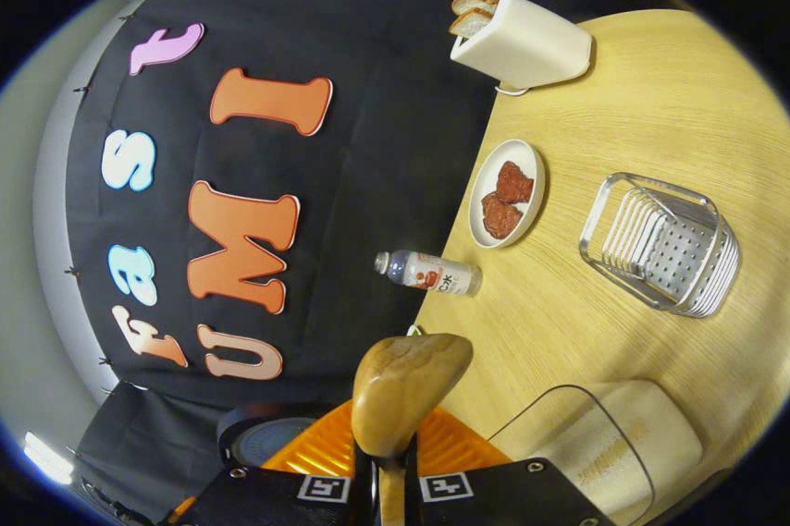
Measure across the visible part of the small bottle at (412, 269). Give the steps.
True size ≈ 18.8 cm
Edges: (375, 260), (479, 285)
Size in pixels = √((479 - 375)² + (285 - 260)²) = 107 px
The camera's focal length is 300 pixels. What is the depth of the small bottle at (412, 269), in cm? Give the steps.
Depth = focal length × true size / size in pixels = 300 × 18.8 / 107 = 52.7 cm
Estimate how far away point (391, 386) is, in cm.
8.3
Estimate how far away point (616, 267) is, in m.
0.229
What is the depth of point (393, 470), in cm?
8.6
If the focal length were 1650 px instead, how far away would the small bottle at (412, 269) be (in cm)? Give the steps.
Depth = focal length × true size / size in pixels = 1650 × 18.8 / 107 = 289.9 cm
